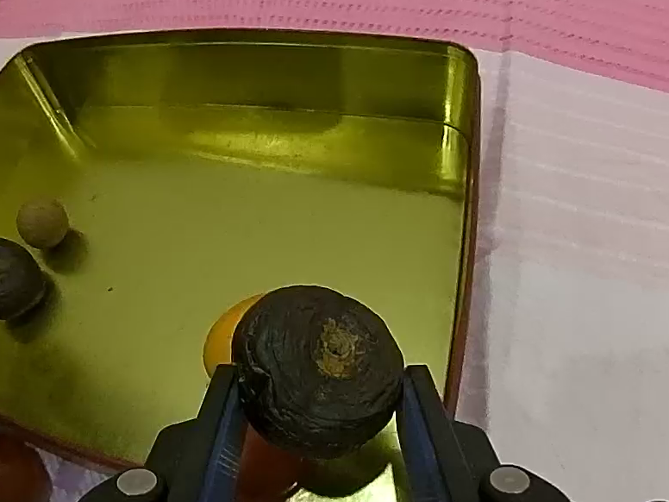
If the wrist rolled 180 degrees so the camera is upside down, would the dark wrinkled fruit at 4,283 show up to the left or right of the dark round fruit at 321,365?
(A) right
(B) left
=> (A) right
Is there more horizontal room between the dark wrinkled fruit at 4,283 and the right edge of the photo than between it and the left edge?
(A) no
(B) yes
=> (B) yes
Moving at the same steady speed straight from the camera, which could the gripper reach first, the dark round fruit at 321,365 or the dark wrinkled fruit at 4,283?
(A) the dark round fruit
(B) the dark wrinkled fruit
=> (A) the dark round fruit
